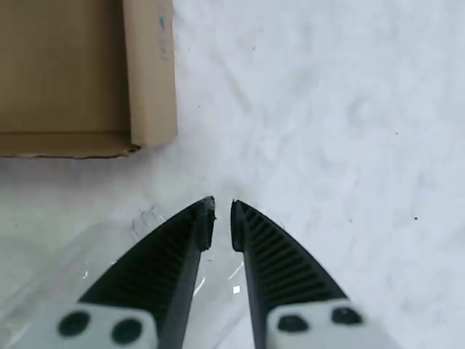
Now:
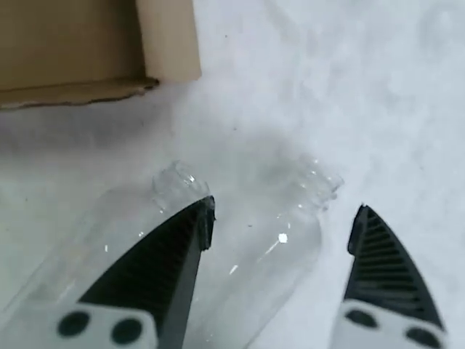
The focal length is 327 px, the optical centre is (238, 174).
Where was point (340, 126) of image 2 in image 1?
[287, 181]
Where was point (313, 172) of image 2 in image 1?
hidden
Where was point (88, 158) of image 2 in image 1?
[77, 196]
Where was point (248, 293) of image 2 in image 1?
[207, 321]
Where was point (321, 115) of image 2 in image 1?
[273, 172]
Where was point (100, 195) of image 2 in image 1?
[85, 227]
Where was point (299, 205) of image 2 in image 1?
hidden
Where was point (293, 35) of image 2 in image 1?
[252, 110]
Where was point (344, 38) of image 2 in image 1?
[291, 115]
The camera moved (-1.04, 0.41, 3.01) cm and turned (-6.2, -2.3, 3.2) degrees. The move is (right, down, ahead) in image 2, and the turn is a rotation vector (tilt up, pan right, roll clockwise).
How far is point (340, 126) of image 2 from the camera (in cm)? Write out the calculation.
In image 1: (287, 181)
Lens distortion: small
Without the rotation = (287, 181) rotated by (6.2, 2.3, -3.2) degrees = (300, 142)
Parallax in x = 300 − 340 = -40 px
Pixels from centre = 300 − 238 = 62 px
Depth = (focal length × move right − pixels from centre × move ahead) / parallax = (327 × (-1.04) − 62 × 3.01) / (-40) = (-340.08 − 186.62) / (-40) = -526.7 / (-40) = 13.2 cm
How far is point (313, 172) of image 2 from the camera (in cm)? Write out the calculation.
In image 1: hidden, so can't triangulate
Depth by eye ≈ 14.1 cm
